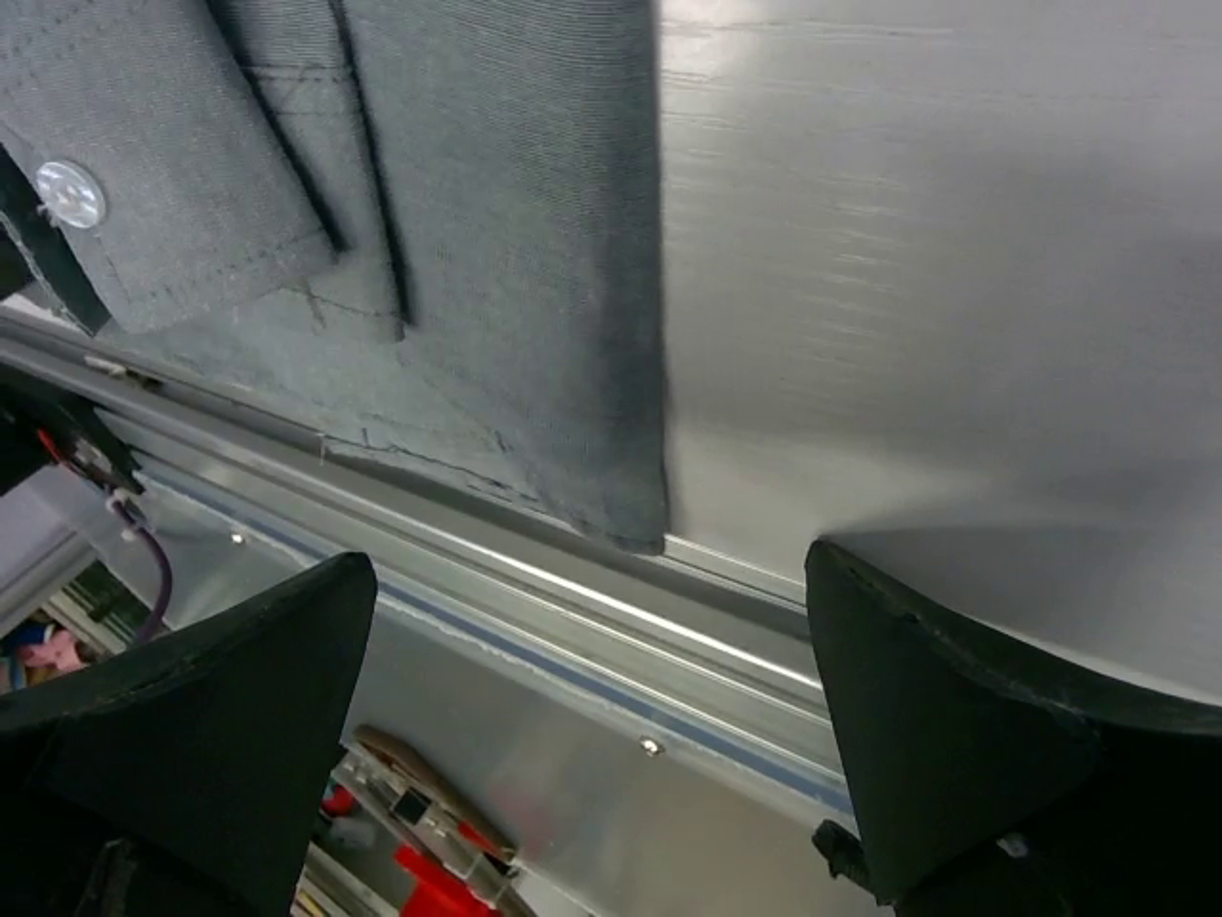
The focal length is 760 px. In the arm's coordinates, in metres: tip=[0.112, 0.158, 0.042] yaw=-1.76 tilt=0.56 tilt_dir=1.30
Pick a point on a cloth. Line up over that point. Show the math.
Cloth: pixel (384, 220)
Going straight down, the gripper lands at: (642, 491)
Error right in the image ≈ -0.055 m
Error up in the image ≈ 0.049 m
Image right, in the arm's axes = (cos(yaw), sin(yaw)) = (cos(-1.76), sin(-1.76)) = (-0.188, -0.982)
Image up, in the arm's axes = (-sin(yaw), cos(yaw)) = (0.982, -0.188)
Move = error right × image right + error up × image up = -0.055 × (-0.188, -0.982) + 0.049 × (0.982, -0.188) = (0.058, 0.045) m
Goal = tip + move = (0.112, 0.158) + (0.058, 0.045) = (0.170, 0.203) m
Distance to move = √(0.058² + 0.045²) = 0.073 m
Already lined up (within 0.02 m)? 0.073 ≥ 0.02, so no
